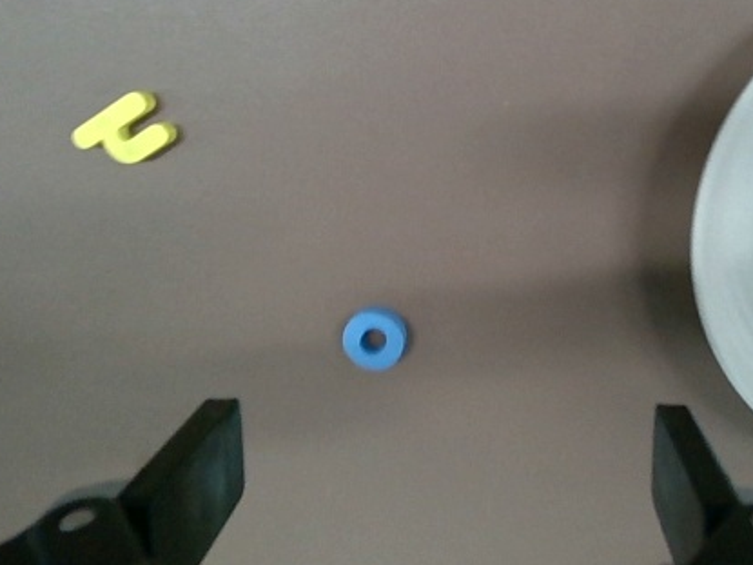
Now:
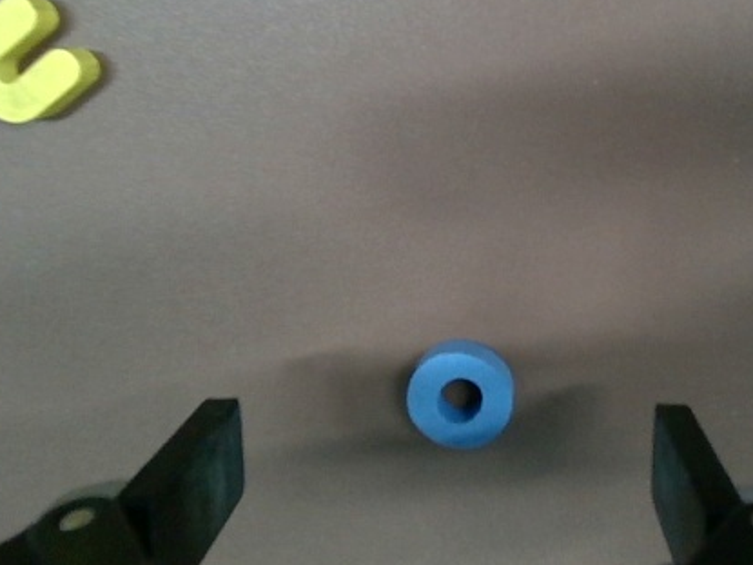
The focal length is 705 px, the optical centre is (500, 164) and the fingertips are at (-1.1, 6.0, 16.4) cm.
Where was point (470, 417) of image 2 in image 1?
[378, 352]
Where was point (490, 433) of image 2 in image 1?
[390, 362]
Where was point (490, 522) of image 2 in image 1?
[388, 416]
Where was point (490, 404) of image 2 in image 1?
[391, 345]
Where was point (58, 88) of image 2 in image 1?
[154, 145]
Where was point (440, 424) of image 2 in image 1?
[360, 354]
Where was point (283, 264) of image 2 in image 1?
[276, 257]
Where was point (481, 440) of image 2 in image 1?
[385, 366]
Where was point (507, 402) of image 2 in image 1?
[400, 343]
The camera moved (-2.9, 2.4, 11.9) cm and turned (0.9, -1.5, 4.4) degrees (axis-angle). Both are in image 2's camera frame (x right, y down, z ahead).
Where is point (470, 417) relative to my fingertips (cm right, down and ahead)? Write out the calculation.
In image 1: (378, 352)
Lens distortion: small
Without the rotation = (378, 352) rotated by (-0.9, 1.5, -4.4) degrees = (412, 371)
Shift in x = 412 − 470 = -58 px
Pixels from centre = 412 − 500 = -88 px
Depth = (focal length × move right − pixels from centre × move ahead) ÷ shift = (705 × (-2.9) − (-88) × 11.9) ÷ (-58) = (-2044.5 − (-1047.2)) ÷ (-58) = -997.3 ÷ (-58) = 17.2 cm
Right of the camera = (x − centre x) × depth ÷ focal length = (470 − 500) × 17.2 ÷ 705 = -0.7 cm
Down from the camera = (y − centre y) × depth ÷ focal length = (417 − 164) × 17.2 ÷ 705 = 6.2 cm
Offset = (right, down, depth) − fingertips = (-0.7, 6.2, 17.2) − (-1.1, 6.0, 16.4) = (0.4, 0.2, 0.8) cm
Between the fingers? maybe
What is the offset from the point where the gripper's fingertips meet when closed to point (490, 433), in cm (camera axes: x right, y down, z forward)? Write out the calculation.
In image 1: (390, 362)
Lens distortion: small
Without the rotation = (390, 362) rotated by (-0.9, 1.5, -4.4) degrees = (424, 380)
Shift in x = 424 − 490 = -66 px
Pixels from centre = 424 − 500 = -76 px
Depth = (focal length × move right − pixels from centre × move ahead) ÷ shift = (705 × (-2.9) − (-76) × 11.9) ÷ (-66) = (-2044.5 − (-904.4)) ÷ (-66) = -1140.1 ÷ (-66) = 17.3 cm
Right of the camera = (x − centre x) × depth ÷ focal length = (490 − 500) × 17.3 ÷ 705 = -0.2 cm
Down from the camera = (y − centre y) × depth ÷ focal length = (433 − 164) × 17.3 ÷ 705 = 6.6 cm
Offset = (right, down, depth) − fingertips = (-0.2, 6.6, 17.3) − (-1.1, 6.0, 16.4) = (0.9, 0.6, 0.9) cm
Between the fingers? maybe
